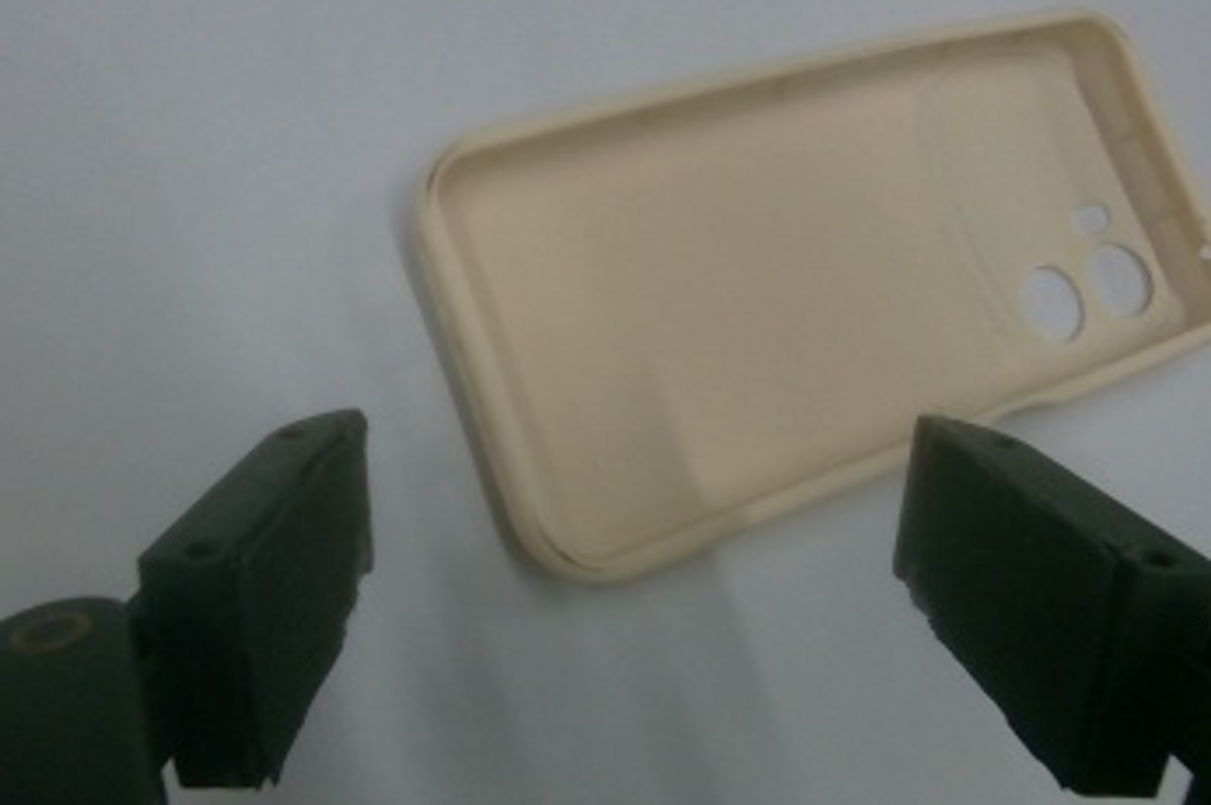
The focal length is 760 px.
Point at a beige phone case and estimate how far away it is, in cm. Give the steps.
Position in the image: (806, 299)
Endpoints: (737, 75), (897, 467)
Span in pixels = √((897 - 737)² + (467 - 75)²) = 423 px
True span ≈ 8.8 cm
Distance from the camera = focal length × true span / span in pixels = 760 × 8.8 / 423 = 15.8 cm
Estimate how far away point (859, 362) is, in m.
0.157
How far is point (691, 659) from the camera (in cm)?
13.9
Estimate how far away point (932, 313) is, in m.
0.162
